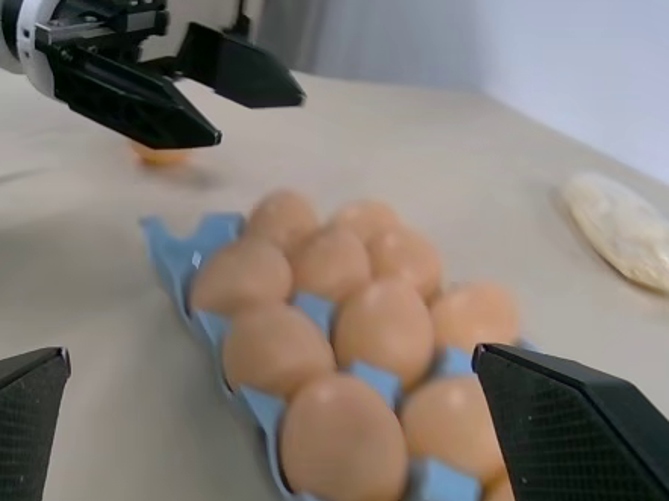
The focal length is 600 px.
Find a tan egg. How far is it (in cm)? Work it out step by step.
Location: (382, 329)
Edge pixels: (339, 313), (432, 342)
Size in pixels = √((432 - 339)² + (342 - 313)²) = 97 px
Physical size ≈ 4.1 cm
Depth = focal length × physical size / size in pixels = 600 × 4.1 / 97 = 25.4 cm
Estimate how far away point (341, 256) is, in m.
0.283
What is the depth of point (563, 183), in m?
0.604
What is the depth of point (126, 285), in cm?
30.7
